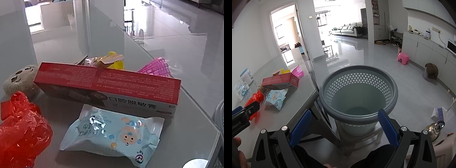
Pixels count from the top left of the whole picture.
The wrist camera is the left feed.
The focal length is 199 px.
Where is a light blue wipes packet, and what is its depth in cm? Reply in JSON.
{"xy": [113, 140], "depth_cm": 20.9}
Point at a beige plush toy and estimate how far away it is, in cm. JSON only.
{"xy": [20, 81], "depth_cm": 29.2}
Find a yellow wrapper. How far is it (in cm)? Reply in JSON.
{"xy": [109, 60], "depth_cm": 26.4}
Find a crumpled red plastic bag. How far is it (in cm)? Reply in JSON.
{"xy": [15, 143], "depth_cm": 16.2}
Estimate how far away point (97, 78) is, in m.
0.26
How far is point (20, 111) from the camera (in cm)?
22.5
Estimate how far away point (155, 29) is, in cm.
263.6
